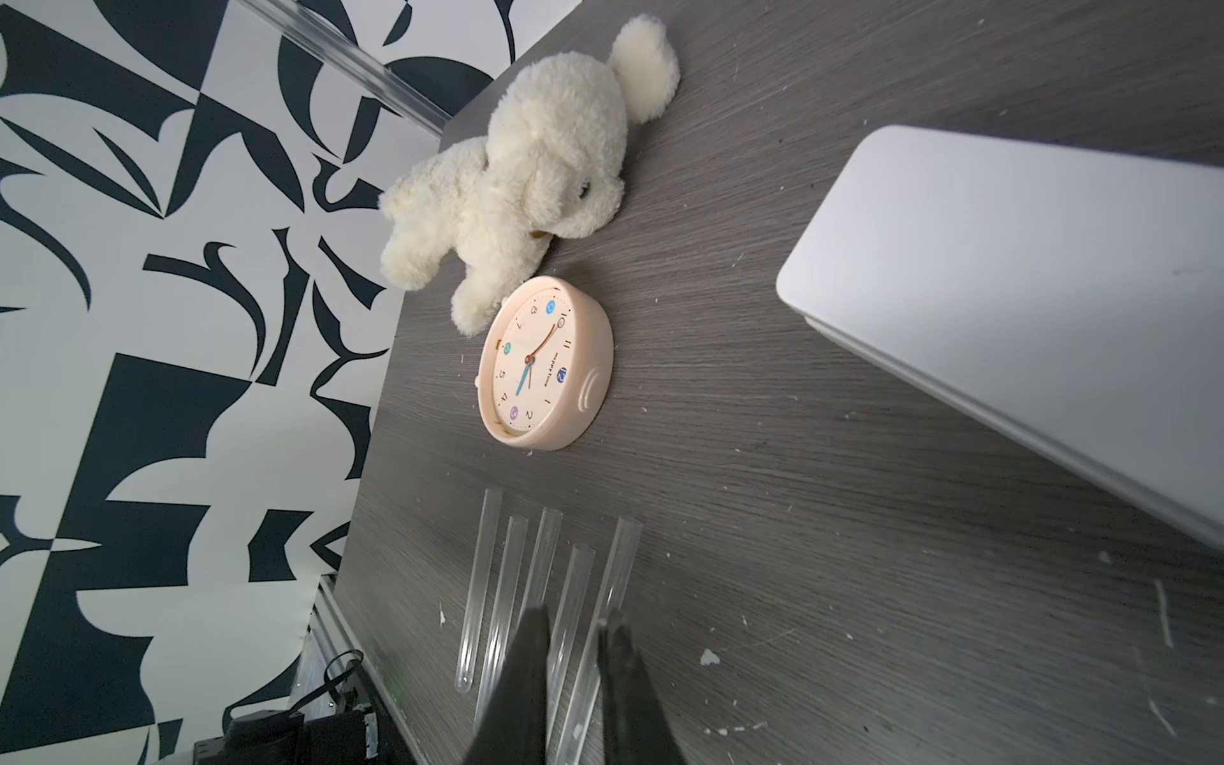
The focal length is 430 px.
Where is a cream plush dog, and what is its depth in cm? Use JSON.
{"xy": [529, 184], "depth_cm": 27.7}
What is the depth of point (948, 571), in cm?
16.0
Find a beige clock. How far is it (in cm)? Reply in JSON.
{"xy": [546, 357], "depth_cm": 30.5}
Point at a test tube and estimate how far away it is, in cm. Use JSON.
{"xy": [491, 514], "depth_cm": 36.8}
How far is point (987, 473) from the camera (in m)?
0.158
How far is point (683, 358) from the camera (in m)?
0.265
